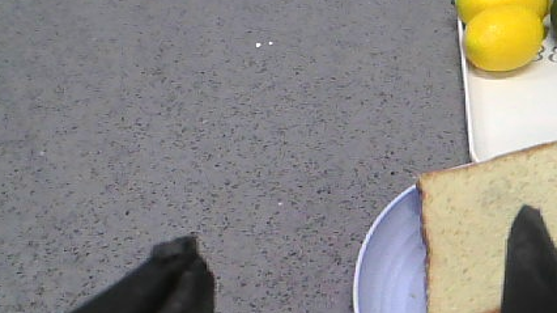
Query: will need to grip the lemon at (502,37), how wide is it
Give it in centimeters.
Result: 7 cm
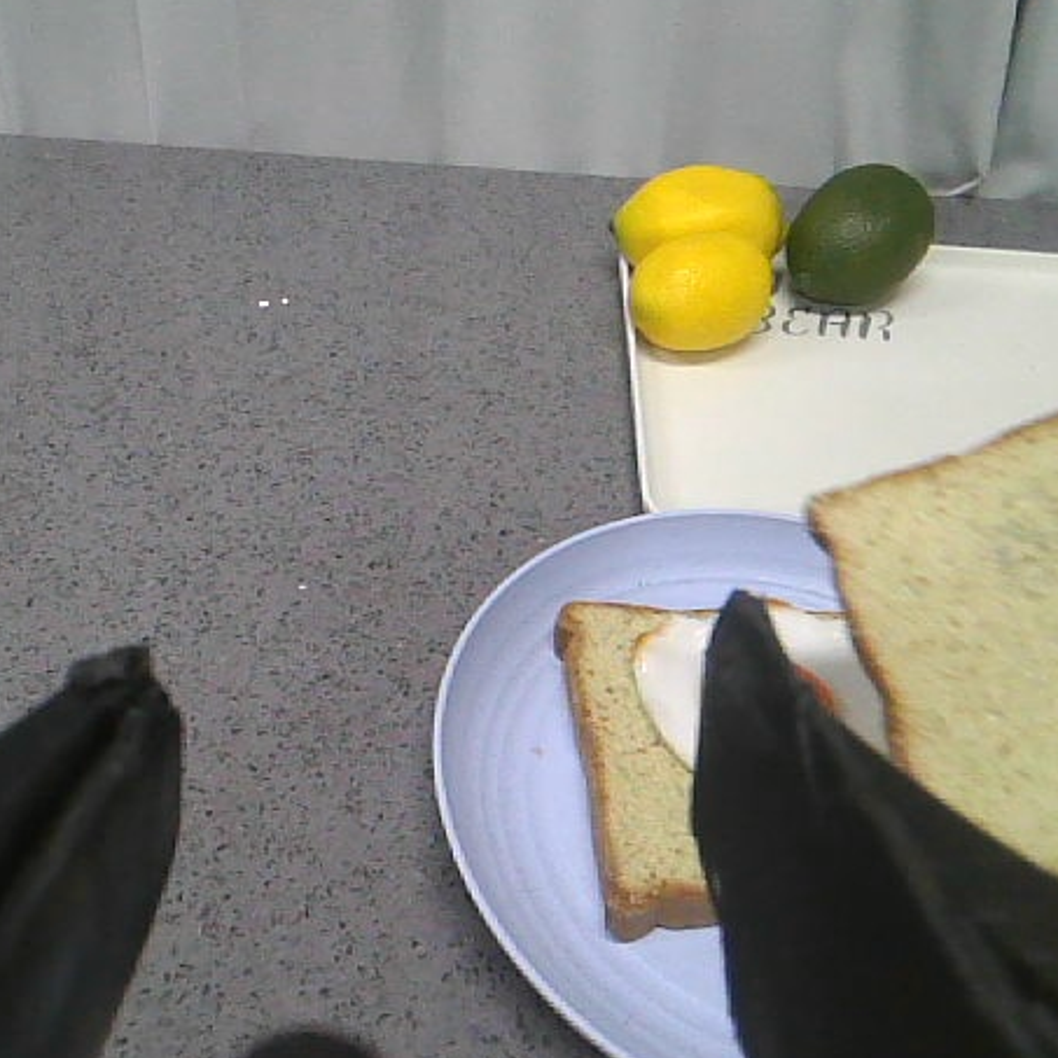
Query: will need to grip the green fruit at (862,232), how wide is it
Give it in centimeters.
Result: 8 cm
